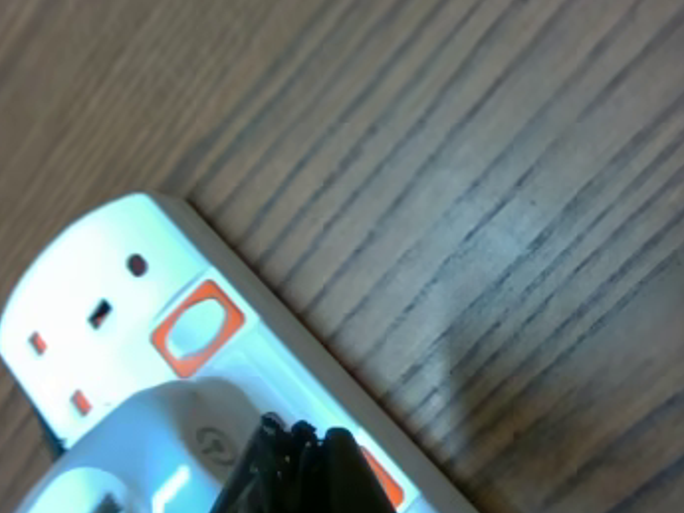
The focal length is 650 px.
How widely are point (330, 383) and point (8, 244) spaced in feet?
0.44

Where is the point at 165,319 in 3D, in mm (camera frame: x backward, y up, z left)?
(-160, -16, 44)

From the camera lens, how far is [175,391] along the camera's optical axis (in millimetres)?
135

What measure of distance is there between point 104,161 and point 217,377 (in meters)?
0.09

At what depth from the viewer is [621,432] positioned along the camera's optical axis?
0.474 feet

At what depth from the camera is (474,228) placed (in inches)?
6.13

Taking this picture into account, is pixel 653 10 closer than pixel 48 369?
Yes

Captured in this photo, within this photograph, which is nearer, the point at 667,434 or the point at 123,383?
the point at 667,434

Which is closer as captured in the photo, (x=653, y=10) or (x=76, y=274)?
(x=653, y=10)

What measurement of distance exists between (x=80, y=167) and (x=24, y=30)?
56mm

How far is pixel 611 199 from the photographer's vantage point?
145 mm

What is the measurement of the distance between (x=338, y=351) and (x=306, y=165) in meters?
0.05

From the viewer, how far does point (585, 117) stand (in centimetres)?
14.7

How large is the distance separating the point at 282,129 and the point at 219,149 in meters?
0.02

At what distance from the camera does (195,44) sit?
7.40 inches

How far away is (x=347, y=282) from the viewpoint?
16.8 centimetres

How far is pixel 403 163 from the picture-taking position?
16.3cm

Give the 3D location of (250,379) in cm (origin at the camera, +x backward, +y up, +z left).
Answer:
(-15.1, -2.9, 2.1)

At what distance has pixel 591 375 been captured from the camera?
14.7 cm

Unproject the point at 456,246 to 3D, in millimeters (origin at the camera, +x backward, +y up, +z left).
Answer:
(-157, 3, -28)

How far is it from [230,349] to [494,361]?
62 millimetres
